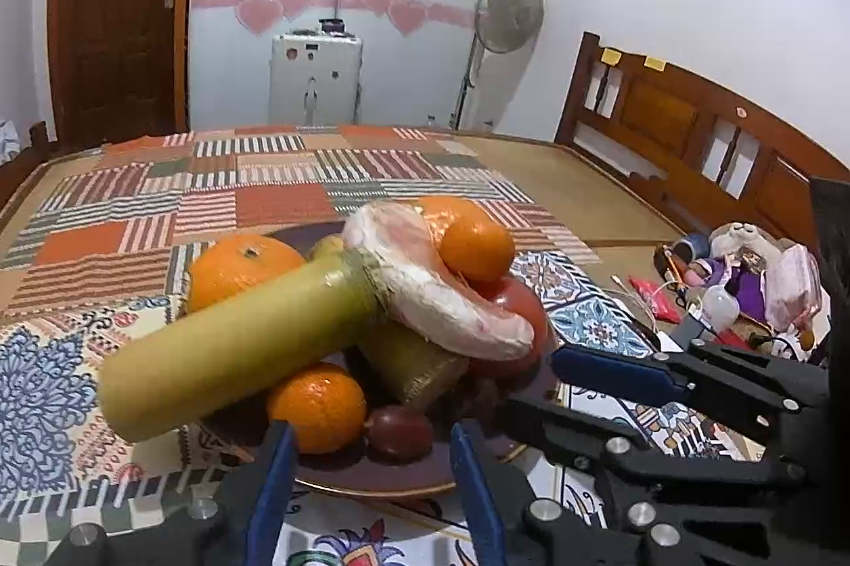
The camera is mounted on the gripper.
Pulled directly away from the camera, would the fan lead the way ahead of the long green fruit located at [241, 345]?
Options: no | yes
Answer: yes
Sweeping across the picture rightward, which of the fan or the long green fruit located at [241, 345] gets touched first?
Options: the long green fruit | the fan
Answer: the long green fruit
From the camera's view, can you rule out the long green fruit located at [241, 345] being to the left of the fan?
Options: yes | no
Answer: no
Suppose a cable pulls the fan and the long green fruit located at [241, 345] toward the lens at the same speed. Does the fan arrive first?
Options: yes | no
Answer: no
